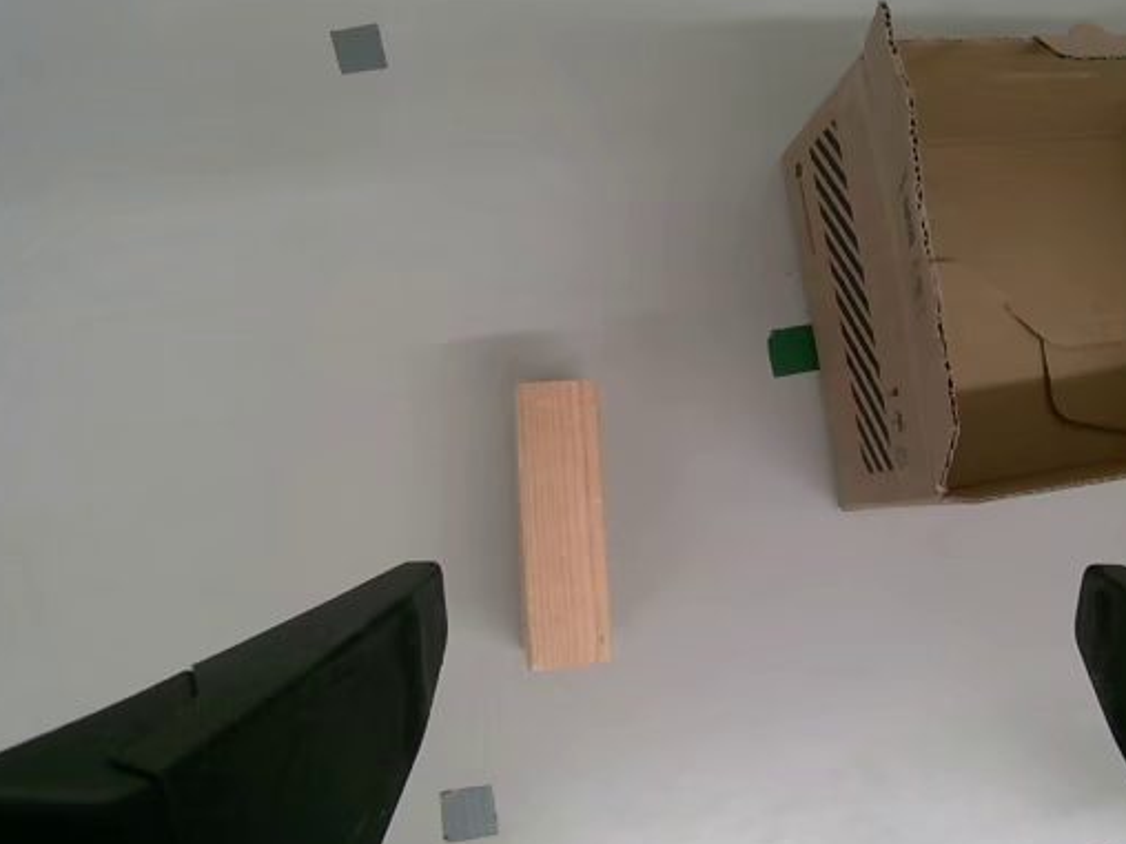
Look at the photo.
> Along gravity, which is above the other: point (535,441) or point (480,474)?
point (535,441)
